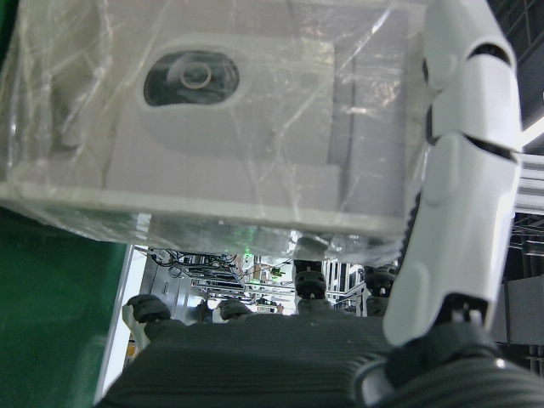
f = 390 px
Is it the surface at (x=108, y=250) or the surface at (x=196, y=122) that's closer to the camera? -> surface at (x=196, y=122)
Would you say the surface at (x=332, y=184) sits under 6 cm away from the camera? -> no
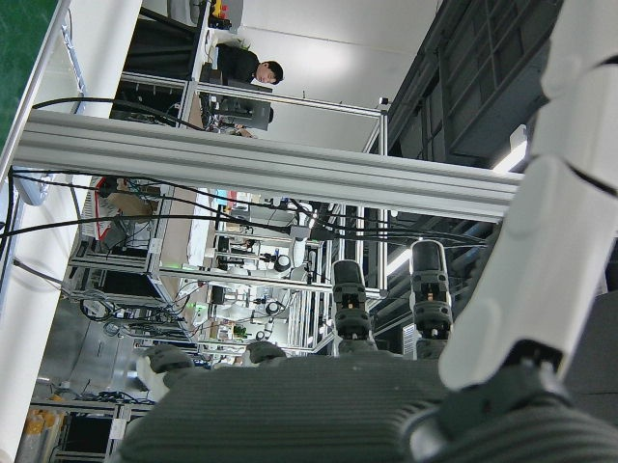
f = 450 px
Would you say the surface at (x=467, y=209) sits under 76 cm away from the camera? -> yes
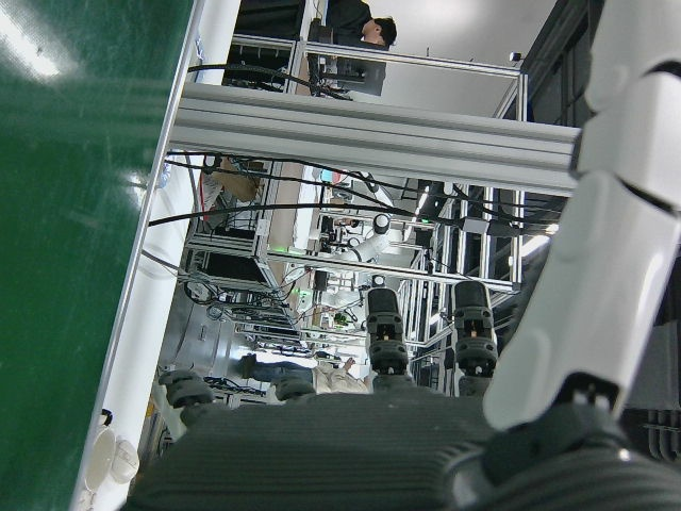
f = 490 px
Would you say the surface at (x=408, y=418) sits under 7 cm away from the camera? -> no
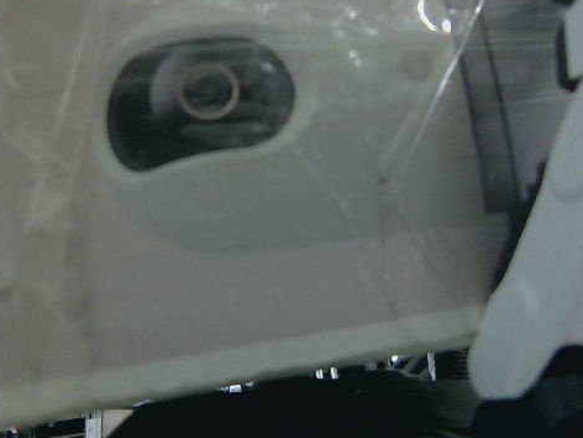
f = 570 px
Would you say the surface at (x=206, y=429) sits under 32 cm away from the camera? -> yes
